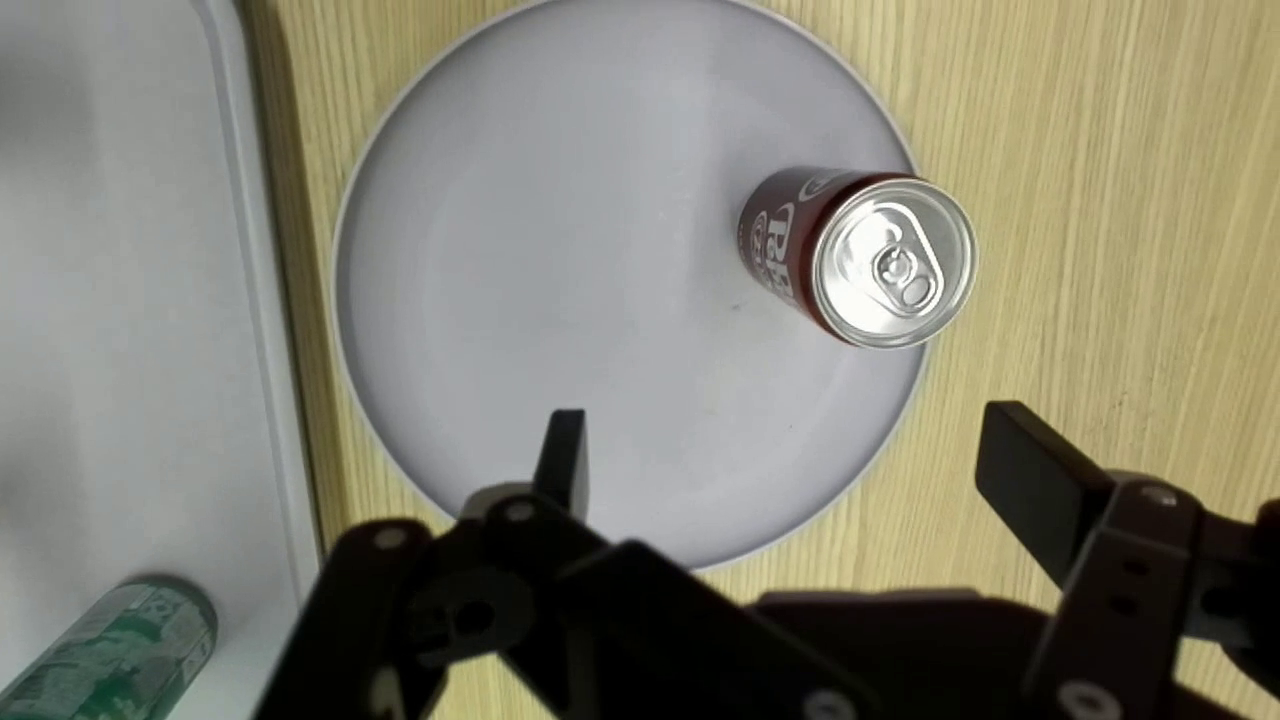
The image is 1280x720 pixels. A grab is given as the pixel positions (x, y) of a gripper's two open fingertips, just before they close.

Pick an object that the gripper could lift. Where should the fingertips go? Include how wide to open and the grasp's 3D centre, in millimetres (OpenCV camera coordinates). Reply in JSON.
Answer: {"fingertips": [[810, 352], [909, 145]], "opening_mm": 78, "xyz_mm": [74, -35, 256]}

